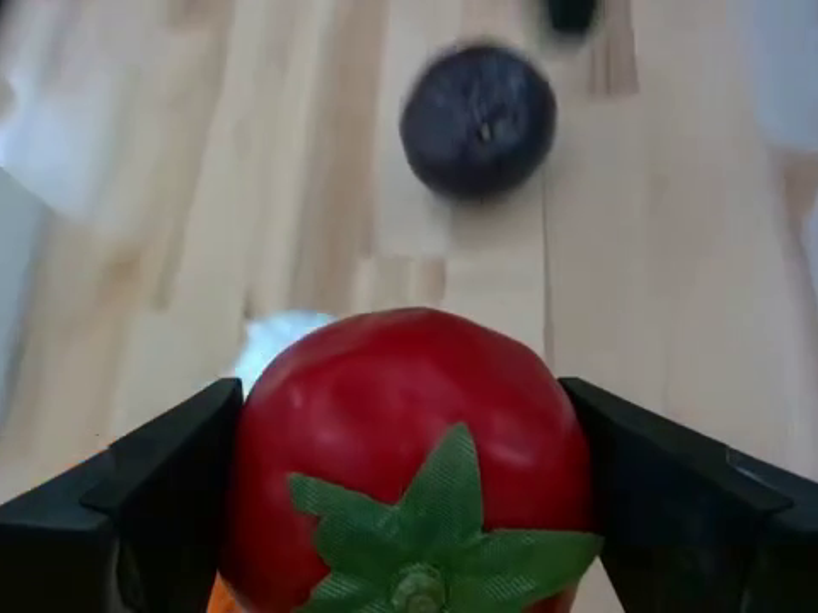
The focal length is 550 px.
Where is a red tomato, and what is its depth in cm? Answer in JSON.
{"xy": [408, 452], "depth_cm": 7.5}
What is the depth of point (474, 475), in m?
0.074
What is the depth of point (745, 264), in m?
0.218
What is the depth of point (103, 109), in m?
0.390
